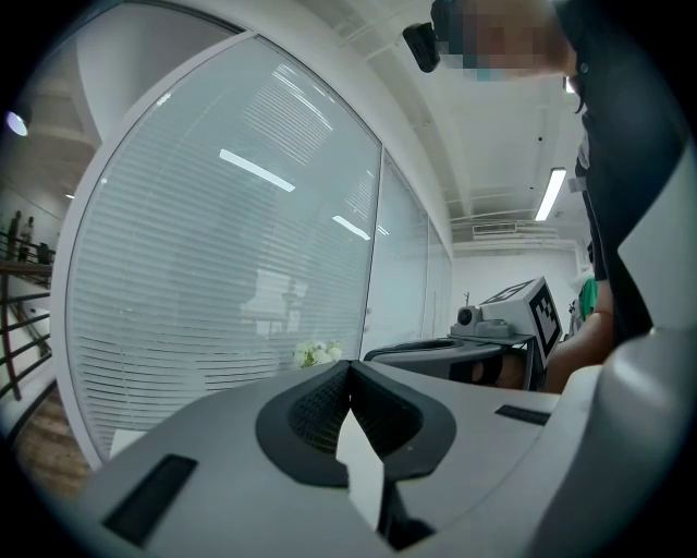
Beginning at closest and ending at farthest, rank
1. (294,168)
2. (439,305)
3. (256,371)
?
(256,371)
(294,168)
(439,305)

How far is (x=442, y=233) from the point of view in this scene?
2330 millimetres

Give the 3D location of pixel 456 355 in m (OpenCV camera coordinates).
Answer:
(0.081, 0.057, 0.103)

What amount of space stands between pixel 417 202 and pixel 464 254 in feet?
7.945

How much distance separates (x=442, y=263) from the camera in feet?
7.630

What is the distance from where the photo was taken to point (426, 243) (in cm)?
167.8

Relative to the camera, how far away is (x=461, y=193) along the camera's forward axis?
2.320 m

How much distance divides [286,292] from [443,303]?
254.2cm

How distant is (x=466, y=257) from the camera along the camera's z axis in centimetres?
307.5

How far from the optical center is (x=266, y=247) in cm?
47.9

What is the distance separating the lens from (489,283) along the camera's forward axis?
8.630ft

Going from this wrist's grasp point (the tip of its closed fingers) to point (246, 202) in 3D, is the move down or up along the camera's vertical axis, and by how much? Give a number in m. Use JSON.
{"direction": "up", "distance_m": 0.285}

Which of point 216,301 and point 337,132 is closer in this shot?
point 216,301

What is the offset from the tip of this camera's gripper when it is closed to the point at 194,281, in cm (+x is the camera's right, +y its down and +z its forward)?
(-39.9, -4.8, 21.8)

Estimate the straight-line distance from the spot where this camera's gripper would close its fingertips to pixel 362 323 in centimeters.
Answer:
74.0

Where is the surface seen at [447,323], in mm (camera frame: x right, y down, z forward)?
(1838, 815, 2750)

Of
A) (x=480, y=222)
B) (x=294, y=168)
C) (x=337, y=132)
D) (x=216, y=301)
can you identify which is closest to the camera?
(x=216, y=301)

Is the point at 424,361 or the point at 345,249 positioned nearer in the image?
the point at 424,361

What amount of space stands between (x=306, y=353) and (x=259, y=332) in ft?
0.532

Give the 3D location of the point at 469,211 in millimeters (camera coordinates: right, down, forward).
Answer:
(2334, -1300, 2614)

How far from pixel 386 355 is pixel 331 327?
1.945 feet

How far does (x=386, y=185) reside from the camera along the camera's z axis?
3.390 ft

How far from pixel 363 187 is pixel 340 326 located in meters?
0.734

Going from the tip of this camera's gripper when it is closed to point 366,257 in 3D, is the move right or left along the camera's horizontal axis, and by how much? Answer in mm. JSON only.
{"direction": "right", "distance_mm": 87}

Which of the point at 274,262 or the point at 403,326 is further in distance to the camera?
the point at 403,326

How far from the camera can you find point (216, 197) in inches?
13.90

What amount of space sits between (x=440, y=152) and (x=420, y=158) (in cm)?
46.7
